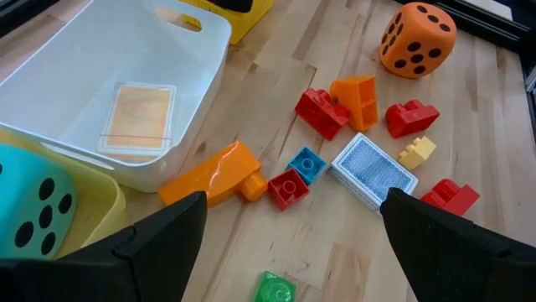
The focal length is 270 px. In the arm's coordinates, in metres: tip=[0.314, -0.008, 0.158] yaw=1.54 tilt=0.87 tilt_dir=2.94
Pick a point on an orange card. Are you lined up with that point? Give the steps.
Orange card: at (137, 117)
Spot straight below the gripper: (244, 259)
Error right in the image ≈ -0.121 m
Error up in the image ≈ 0.132 m
Image right, in the arm's axes = (cos(yaw), sin(yaw)) = (cos(1.54), sin(1.54)) = (0.031, 1.000)
Image up, in the arm's axes = (-sin(yaw), cos(yaw)) = (-1.000, 0.031)
Move = error right × image right + error up × image up = -0.121 × (0.031, 1.000) + 0.132 × (-1.000, 0.031) = (-0.136, -0.117) m
Goal = tip + move = (0.314, -0.008) + (-0.136, -0.117) = (0.178, -0.125) m
Distance to move = √((-0.136)² + (-0.117)²) = 0.179 m
Lined up (within 0.02 m)? 0.179 ≥ 0.02, so no
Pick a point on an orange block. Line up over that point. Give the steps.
Orange block: at (213, 175)
Spot straight below the gripper: (244, 259)
Error right in the image ≈ -0.037 m
Error up in the image ≈ 0.072 m
Image right, in the arm's axes = (cos(yaw), sin(yaw)) = (cos(1.54), sin(1.54)) = (0.031, 1.000)
Image up, in the arm's axes = (-sin(yaw), cos(yaw)) = (-1.000, 0.031)
Move = error right × image right + error up × image up = -0.037 × (0.031, 1.000) + 0.072 × (-1.000, 0.031) = (-0.073, -0.035) m
Goal = tip + move = (0.314, -0.008) + (-0.073, -0.035) = (0.241, -0.043) m
Distance to move = √((-0.073)² + (-0.035)²) = 0.081 m
Already lined up (within 0.02 m)? 0.081 ≥ 0.02, so no
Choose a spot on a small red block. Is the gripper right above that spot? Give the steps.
Small red block: at (287, 188)
Spot straight below the gripper: (244, 259)
Error right in the image ≈ 0.041 m
Error up in the image ≈ 0.070 m
Image right, in the arm's axes = (cos(yaw), sin(yaw)) = (cos(1.54), sin(1.54)) = (0.031, 1.000)
Image up, in the arm's axes = (-sin(yaw), cos(yaw)) = (-1.000, 0.031)
Move = error right × image right + error up × image up = 0.041 × (0.031, 1.000) + 0.070 × (-1.000, 0.031) = (-0.069, 0.043) m
Goal = tip + move = (0.314, -0.008) + (-0.069, 0.043) = (0.245, 0.035) m
Distance to move = √((-0.069)² + 0.043²) = 0.081 m
Lined up (within 0.02 m)? 0.081 ≥ 0.02, so no
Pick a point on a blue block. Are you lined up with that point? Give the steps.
Blue block: at (306, 164)
Spot straight below the gripper: (244, 259)
Error right in the image ≈ 0.062 m
Error up in the image ≈ 0.100 m
Image right, in the arm's axes = (cos(yaw), sin(yaw)) = (cos(1.54), sin(1.54)) = (0.031, 1.000)
Image up, in the arm's axes = (-sin(yaw), cos(yaw)) = (-1.000, 0.031)
Move = error right × image right + error up × image up = 0.062 × (0.031, 1.000) + 0.100 × (-1.000, 0.031) = (-0.098, 0.065) m
Goal = tip + move = (0.314, -0.008) + (-0.098, 0.065) = (0.216, 0.057) m
Distance to move = √((-0.098)² + 0.065²) = 0.118 m
Lined up (within 0.02 m)? 0.118 ≥ 0.02, so no
